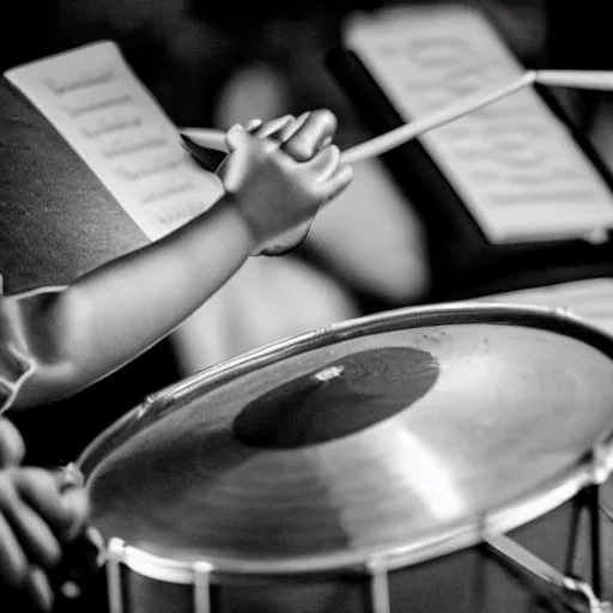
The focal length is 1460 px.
Q1. Quick one: depth of the sheet music at [120, 134]? A rough figure will do.
A1. The depth is 5 ft.

